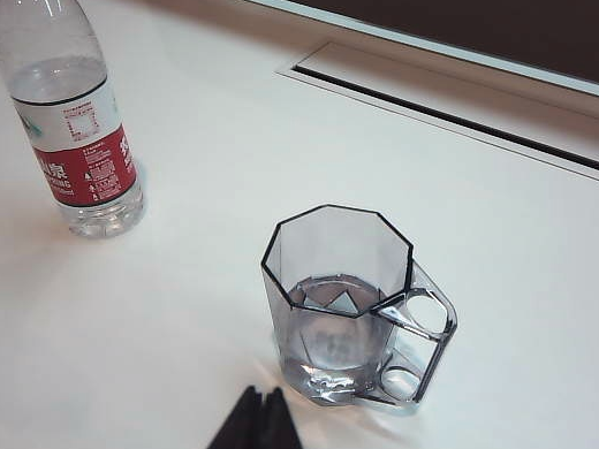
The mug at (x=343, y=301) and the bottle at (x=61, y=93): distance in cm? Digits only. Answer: 22.2
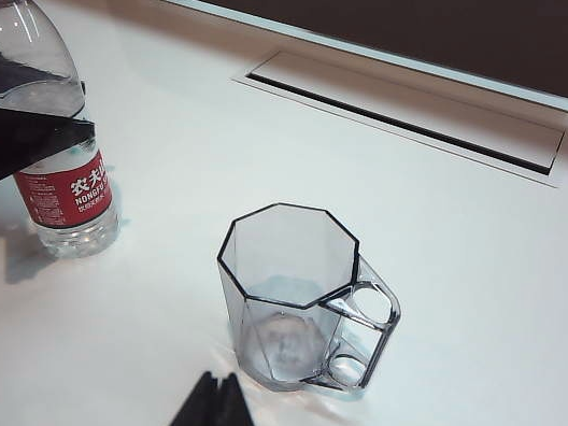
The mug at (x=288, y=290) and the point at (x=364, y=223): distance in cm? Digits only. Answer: 12.9
